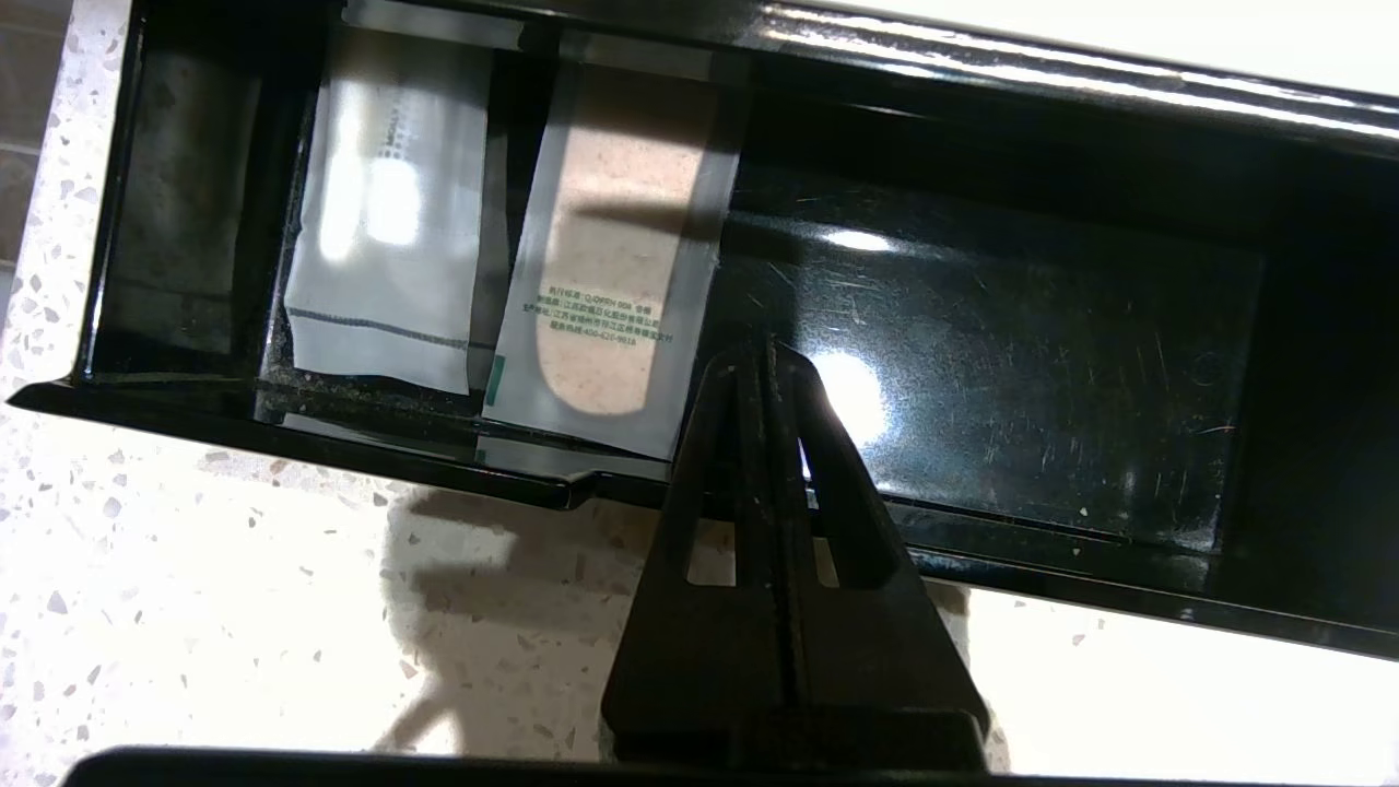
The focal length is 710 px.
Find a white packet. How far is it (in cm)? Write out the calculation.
Position in the image: (638, 151)
Edge pixels: (523, 235), (712, 277)
Apparent size = sqrt((712 - 523)**2 + (277 - 235)**2) = 194 px
True size ~ 3.8 cm
Distance from the camera = focal length * true size / apparent size = 710 * 3.8 / 194 = 13.9 cm
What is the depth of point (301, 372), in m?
0.150
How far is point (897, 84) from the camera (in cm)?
9.2
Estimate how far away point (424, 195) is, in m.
0.134
